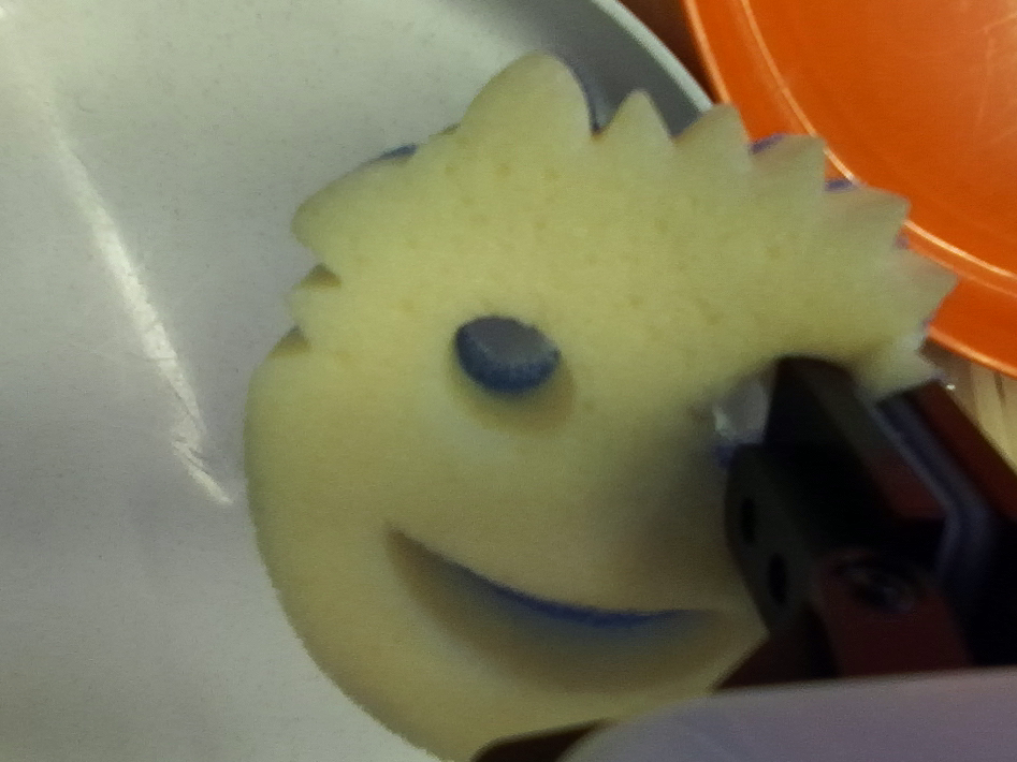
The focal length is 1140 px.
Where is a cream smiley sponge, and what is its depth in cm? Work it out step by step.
Pixel: (571, 279)
Edges: (353, 699), (731, 110)
Apparent size = sqrt((731 - 353)^2 + (699 - 110)^2) = 700 px
Actual size: about 9.6 cm
Distance from the camera = focal length * actual size / apparent size = 1140 * 9.6 / 700 = 15.6 cm
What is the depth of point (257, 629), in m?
0.28
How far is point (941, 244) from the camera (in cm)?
24.1
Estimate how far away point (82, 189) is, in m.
0.24
